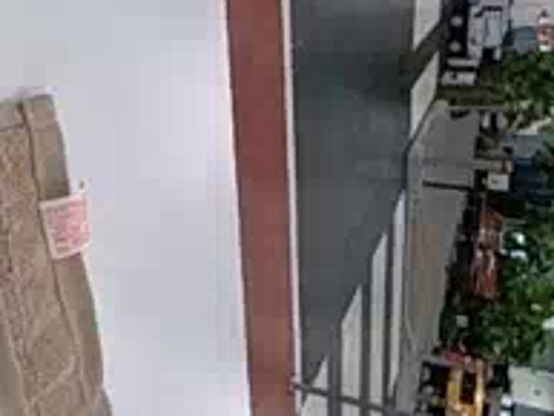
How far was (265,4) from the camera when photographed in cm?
262.0

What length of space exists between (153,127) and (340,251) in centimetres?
400.4

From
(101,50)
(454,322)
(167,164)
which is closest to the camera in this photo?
(101,50)

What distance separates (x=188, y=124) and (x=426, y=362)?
26.931 feet

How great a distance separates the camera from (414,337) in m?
7.857

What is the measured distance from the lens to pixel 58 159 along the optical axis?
24.4 centimetres

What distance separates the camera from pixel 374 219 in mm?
5257

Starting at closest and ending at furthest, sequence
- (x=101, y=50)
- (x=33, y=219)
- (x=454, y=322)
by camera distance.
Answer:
(x=33, y=219) < (x=101, y=50) < (x=454, y=322)

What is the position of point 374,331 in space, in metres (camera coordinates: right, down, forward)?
(0.808, 1.051, 5.691)

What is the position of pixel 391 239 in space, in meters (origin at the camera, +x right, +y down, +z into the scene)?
(1.030, 0.277, 6.070)

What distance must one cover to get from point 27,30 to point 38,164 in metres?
0.053

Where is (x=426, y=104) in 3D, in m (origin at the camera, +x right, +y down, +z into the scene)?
(1.683, -1.208, 7.460)

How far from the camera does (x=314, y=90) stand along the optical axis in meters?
3.393

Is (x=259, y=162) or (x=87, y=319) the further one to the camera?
(x=259, y=162)

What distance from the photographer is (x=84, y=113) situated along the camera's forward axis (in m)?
0.264

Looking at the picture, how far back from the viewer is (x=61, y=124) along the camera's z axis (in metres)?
0.251

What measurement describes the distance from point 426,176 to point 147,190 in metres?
7.462

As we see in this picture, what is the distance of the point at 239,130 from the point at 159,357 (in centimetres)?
218.5

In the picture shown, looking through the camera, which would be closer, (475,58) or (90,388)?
(90,388)

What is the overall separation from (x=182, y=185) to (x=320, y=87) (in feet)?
10.573

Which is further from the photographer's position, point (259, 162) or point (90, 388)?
point (259, 162)

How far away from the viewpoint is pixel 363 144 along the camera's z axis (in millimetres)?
4648

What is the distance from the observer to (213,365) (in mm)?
433
